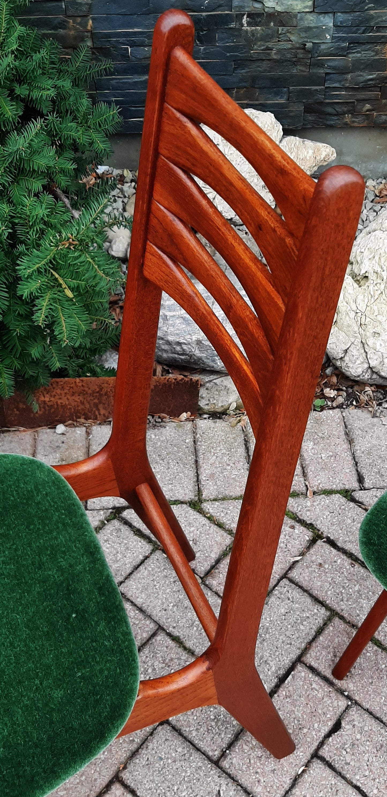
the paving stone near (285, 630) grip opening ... 0.10 m
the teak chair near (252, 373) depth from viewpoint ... 1.09 m
